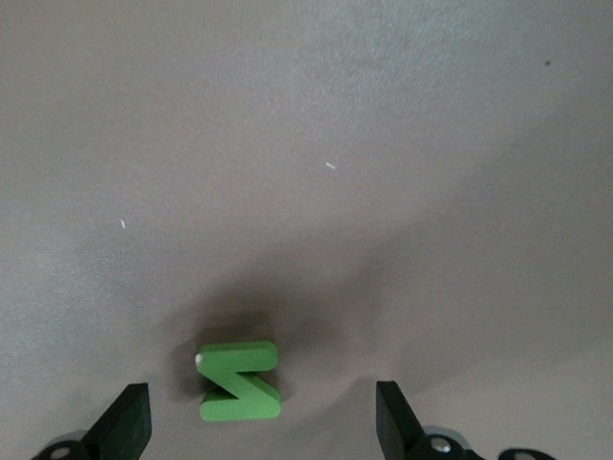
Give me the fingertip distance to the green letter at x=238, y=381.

0.019 meters.

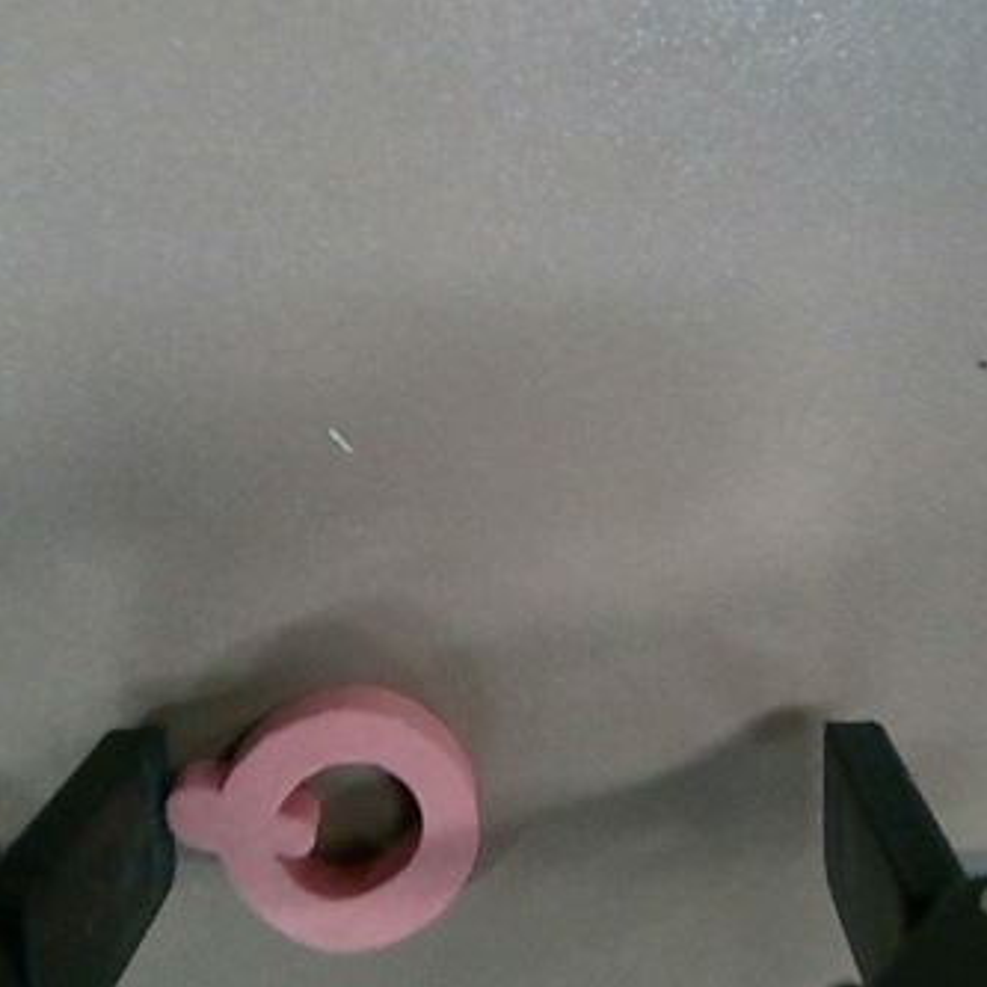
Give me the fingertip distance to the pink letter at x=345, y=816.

0.024 meters.

